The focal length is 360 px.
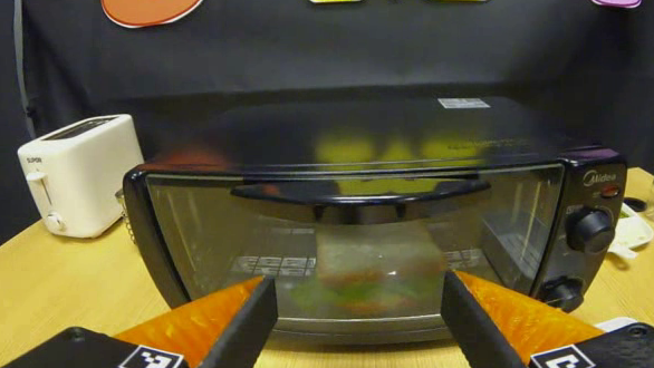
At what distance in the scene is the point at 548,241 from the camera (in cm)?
19.3

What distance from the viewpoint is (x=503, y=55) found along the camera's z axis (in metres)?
0.52

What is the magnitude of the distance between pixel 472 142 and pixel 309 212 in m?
0.12

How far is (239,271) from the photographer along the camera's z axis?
23.3cm

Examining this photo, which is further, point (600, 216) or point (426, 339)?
point (426, 339)

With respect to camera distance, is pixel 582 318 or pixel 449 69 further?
pixel 449 69

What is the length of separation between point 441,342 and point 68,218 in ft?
1.57

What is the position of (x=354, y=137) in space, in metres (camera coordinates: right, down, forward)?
(0.019, -0.036, 0.241)

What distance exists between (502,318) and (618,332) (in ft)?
0.14

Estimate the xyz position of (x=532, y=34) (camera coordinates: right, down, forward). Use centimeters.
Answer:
(36.3, -29.0, 49.9)

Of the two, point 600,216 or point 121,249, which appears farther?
point 121,249

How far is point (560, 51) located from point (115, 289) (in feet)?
2.63

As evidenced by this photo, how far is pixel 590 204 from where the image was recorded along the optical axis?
17.4 centimetres

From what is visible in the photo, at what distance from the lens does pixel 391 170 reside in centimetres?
18.0

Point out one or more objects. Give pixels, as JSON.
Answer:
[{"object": "bench", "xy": [22, 280]}, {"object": "electric oven", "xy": [369, 225]}]

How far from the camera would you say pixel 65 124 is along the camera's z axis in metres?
0.66

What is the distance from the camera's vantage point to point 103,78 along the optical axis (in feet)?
1.96

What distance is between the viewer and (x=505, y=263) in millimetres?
211
